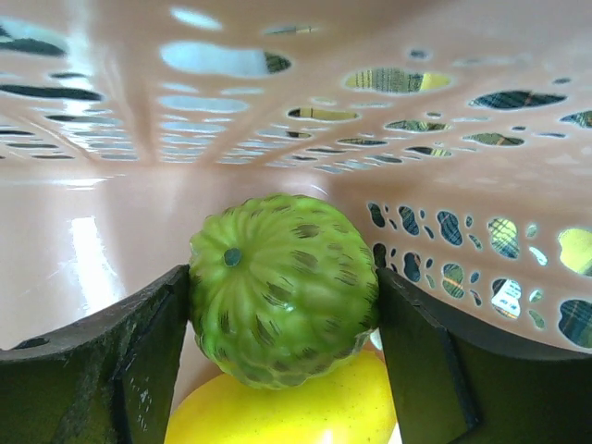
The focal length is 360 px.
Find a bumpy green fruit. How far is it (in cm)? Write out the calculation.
Location: (284, 291)
Opposite edges: (280, 193), (287, 385)
Size in pixels = √((287 − 280)² + (385 − 193)²) = 192 px
Real size ≈ 6.7 cm
Distance = focal length × real size ÷ size in pixels = 360 × 6.7 ÷ 192 = 12.6 cm
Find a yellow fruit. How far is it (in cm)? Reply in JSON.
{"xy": [344, 407], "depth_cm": 15.2}
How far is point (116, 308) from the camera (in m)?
0.099
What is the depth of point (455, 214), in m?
0.140
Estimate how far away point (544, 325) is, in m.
0.118
